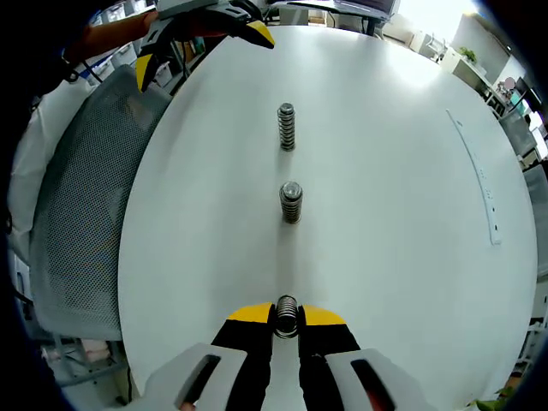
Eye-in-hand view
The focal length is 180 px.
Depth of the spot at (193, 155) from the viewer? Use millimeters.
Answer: around 197 mm
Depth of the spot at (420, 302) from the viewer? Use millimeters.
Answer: around 139 mm
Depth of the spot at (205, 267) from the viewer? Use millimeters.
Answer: around 161 mm
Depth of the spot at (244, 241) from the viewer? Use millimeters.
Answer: around 166 mm
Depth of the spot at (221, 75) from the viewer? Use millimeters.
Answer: around 250 mm
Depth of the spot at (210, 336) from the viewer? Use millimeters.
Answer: around 142 mm
